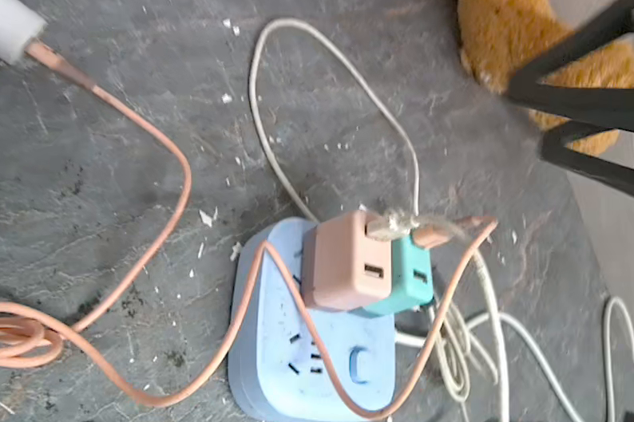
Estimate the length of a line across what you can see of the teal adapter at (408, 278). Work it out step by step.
Real size: about 3.7 cm
Endpoints: (390, 314), (424, 248)
Size in the image = sqrt((424 - 390)^2 + (314 - 248)^2) = 74 px
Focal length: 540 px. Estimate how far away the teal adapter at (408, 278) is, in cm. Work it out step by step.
Distance from the camera = focal length * real size / size in the image = 540 * 3.7 / 74 = 27.0 cm
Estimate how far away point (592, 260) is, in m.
0.64
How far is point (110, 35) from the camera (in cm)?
29.3
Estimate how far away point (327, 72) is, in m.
0.41
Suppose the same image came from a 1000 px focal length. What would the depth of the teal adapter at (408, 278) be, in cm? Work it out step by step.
Distance from the camera = focal length * real size / size in the image = 1000 * 3.7 / 74 = 50.0 cm
